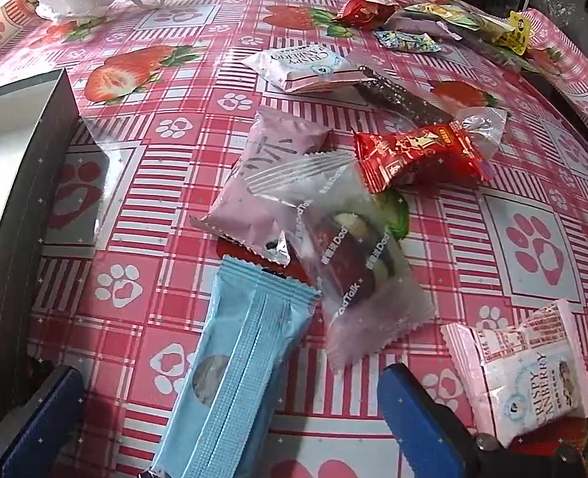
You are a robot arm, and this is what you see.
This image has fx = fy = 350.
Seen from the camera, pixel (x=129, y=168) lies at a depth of 151 mm.
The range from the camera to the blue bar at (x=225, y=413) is 88 mm.
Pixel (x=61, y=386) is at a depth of 77 mm.
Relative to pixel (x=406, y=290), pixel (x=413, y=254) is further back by 27 mm.
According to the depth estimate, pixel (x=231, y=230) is 126 mm from the camera.
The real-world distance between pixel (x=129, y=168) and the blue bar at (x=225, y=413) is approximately 121 mm.
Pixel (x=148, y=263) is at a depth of 124 mm.
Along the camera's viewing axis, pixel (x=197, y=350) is 100 mm out.
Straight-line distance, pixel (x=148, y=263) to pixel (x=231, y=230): 35 mm.
